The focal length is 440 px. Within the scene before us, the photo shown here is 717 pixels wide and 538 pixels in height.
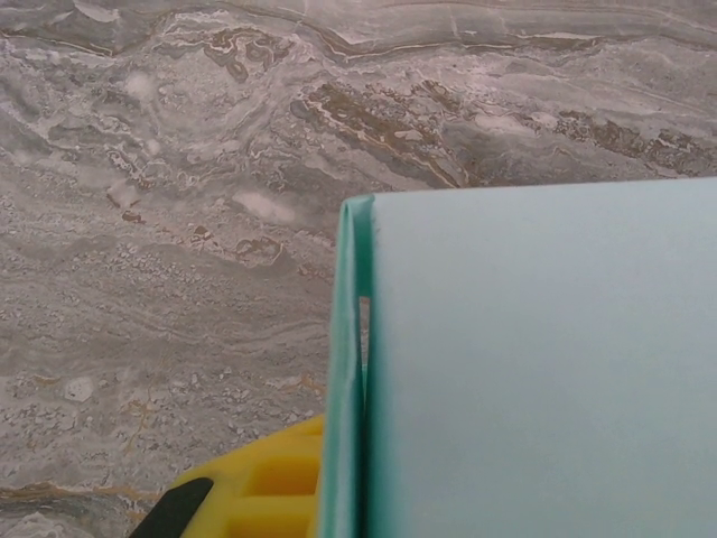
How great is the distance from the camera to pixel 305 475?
71 millimetres

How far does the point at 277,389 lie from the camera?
0.614 ft

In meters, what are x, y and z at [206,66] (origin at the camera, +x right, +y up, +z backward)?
(-0.096, 0.123, -0.265)

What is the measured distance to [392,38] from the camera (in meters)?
0.298

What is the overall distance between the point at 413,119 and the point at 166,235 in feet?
0.515

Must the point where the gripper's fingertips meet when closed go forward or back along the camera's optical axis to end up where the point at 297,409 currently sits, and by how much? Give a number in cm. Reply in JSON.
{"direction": "forward", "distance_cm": 9.2}

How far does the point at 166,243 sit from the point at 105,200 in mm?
40

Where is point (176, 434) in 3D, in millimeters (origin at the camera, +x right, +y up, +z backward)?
(-75, -66, -175)

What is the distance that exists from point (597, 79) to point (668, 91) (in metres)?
0.054

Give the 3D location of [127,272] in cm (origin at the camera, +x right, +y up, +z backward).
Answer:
(-10.9, -0.1, -20.1)

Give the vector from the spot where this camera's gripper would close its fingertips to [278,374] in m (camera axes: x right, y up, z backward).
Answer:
(-0.038, -0.010, -0.097)

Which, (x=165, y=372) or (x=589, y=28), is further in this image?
(x=589, y=28)

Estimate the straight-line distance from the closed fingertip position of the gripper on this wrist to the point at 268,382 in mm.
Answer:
105

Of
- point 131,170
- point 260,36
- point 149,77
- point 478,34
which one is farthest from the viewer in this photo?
point 478,34

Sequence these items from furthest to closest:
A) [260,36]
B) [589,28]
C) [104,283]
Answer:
[589,28] → [260,36] → [104,283]

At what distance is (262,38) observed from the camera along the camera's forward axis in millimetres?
283

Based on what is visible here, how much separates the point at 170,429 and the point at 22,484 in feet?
0.173

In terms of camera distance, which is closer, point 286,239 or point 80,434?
point 80,434

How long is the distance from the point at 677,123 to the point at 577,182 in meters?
0.105

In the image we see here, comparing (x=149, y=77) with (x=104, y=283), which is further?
(x=149, y=77)

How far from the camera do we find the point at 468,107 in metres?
0.278

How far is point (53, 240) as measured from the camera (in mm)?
204

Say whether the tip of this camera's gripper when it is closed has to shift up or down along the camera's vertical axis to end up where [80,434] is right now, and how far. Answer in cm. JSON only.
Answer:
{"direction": "down", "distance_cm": 2.9}

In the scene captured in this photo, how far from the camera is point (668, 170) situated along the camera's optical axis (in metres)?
0.276

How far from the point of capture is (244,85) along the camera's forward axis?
262mm

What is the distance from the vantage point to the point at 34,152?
0.223 metres

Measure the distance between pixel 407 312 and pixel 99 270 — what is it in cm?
18.4
